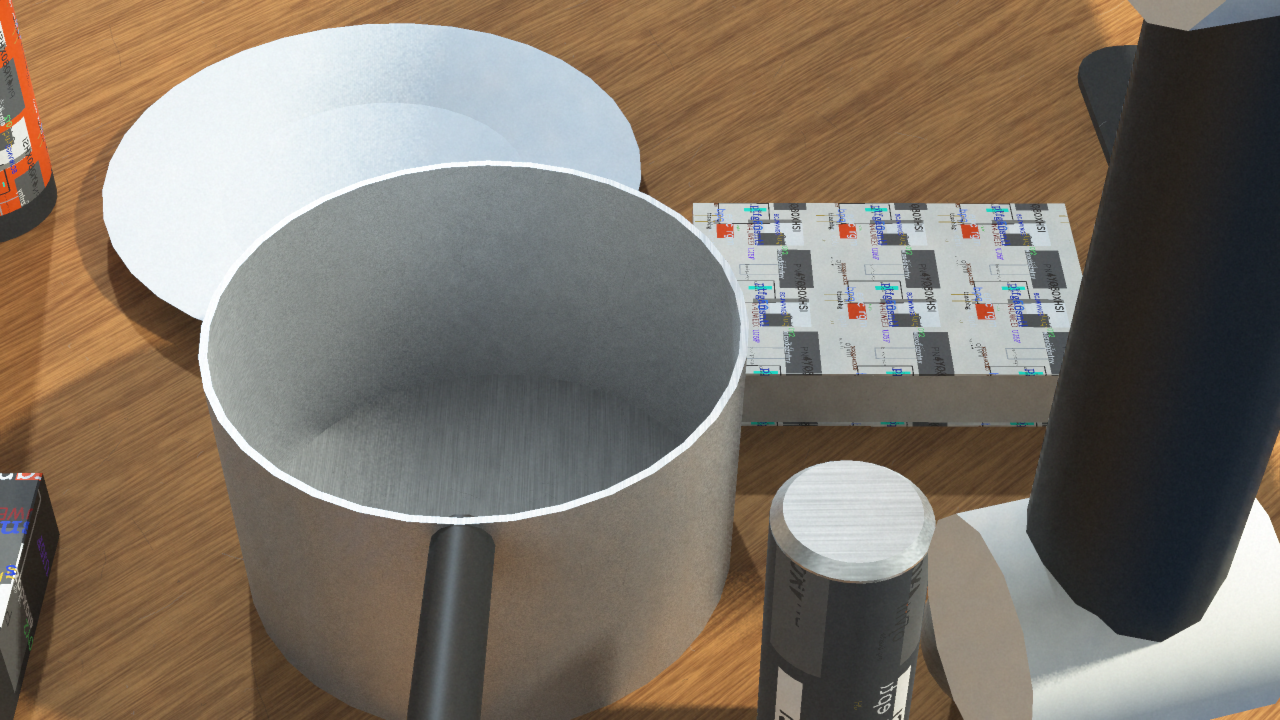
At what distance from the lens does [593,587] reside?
709 mm

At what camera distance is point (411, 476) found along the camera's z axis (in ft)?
2.765

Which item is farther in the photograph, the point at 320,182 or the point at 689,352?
the point at 320,182

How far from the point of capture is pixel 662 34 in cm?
109.5

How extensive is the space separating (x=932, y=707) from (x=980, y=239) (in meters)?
0.246

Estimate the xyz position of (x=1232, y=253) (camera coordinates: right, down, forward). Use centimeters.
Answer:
(11.9, -2.1, 40.8)

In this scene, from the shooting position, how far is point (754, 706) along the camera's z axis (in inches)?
29.90

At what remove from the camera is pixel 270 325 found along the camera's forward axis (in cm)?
80.3

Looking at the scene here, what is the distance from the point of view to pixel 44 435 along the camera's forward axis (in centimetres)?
86.6

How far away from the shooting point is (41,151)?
962 mm

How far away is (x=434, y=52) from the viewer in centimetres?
105.9

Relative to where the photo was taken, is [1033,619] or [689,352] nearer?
[1033,619]

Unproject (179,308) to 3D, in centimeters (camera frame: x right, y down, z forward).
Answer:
(-20.4, -2.3, 90.2)

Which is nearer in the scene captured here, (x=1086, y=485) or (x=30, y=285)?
(x=1086, y=485)

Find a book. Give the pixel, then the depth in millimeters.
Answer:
(900, 310), 881 millimeters

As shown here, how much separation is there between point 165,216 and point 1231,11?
2.255 feet

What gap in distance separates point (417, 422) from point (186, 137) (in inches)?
9.19

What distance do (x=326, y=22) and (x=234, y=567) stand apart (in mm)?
395
